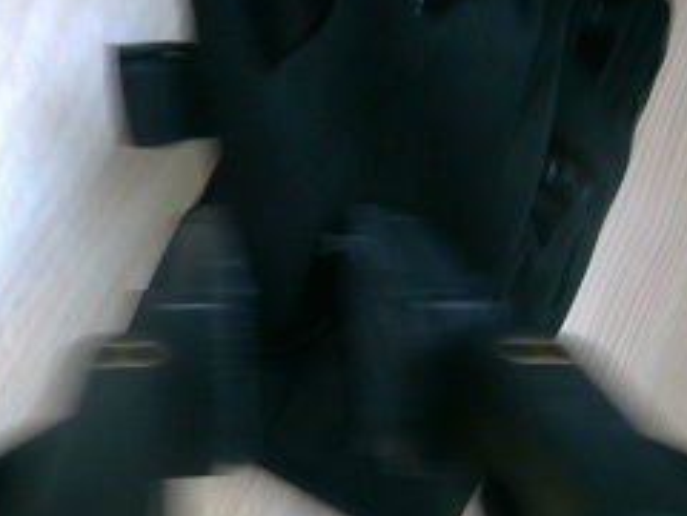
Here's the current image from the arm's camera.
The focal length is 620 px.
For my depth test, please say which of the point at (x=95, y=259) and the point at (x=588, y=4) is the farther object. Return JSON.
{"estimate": "point at (x=588, y=4)"}

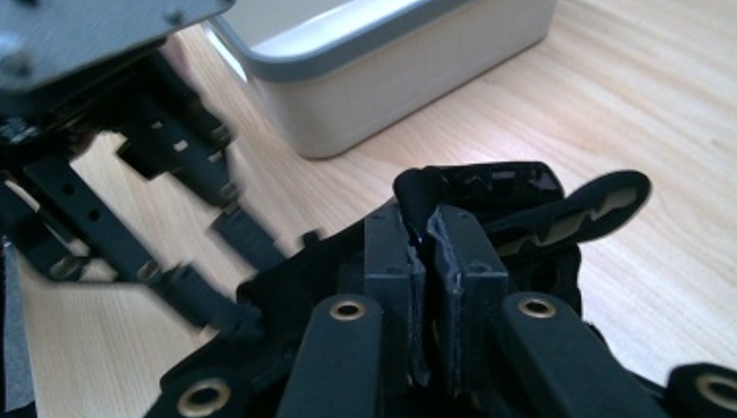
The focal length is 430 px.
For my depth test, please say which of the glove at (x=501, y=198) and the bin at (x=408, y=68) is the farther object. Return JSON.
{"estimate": "bin"}

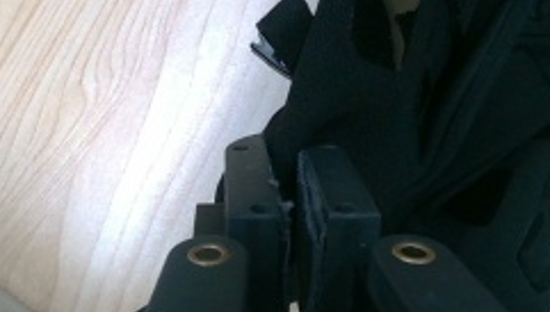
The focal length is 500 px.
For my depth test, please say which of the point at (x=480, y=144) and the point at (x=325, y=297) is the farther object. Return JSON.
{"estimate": "point at (x=480, y=144)"}

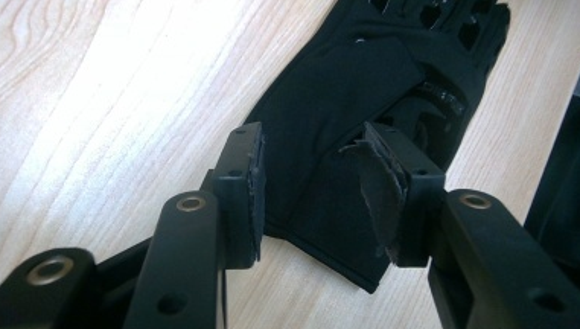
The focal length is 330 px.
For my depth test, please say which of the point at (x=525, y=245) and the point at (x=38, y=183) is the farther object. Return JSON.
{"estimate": "point at (x=38, y=183)"}

